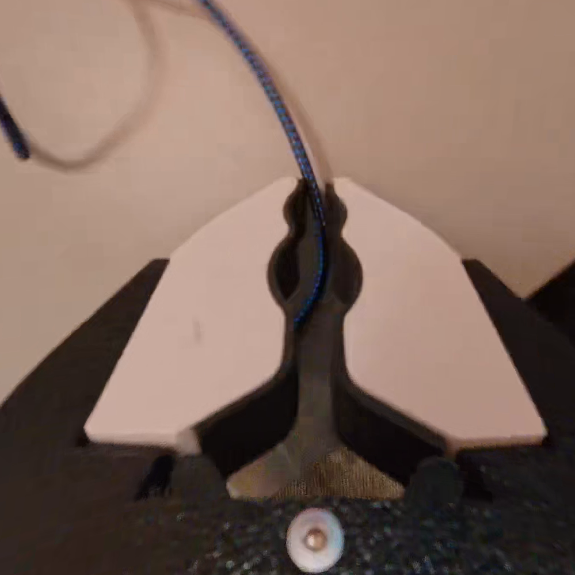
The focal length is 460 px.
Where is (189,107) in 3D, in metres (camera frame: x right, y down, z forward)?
(-0.030, -0.057, 0.142)

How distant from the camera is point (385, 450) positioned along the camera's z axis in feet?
0.248

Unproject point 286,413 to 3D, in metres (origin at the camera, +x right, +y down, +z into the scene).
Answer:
(0.000, 0.020, 0.078)

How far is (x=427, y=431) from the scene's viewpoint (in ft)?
0.218

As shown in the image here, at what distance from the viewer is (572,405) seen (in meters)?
0.067

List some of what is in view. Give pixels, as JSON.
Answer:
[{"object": "dark blue braided usb cable", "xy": [235, 36]}]

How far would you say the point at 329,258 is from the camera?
14.5 centimetres

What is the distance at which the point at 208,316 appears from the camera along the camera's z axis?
0.084 m

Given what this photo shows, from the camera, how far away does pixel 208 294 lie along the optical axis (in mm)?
88

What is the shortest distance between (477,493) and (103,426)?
5.1 cm

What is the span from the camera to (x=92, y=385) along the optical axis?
7.4cm

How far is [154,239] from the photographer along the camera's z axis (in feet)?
0.495
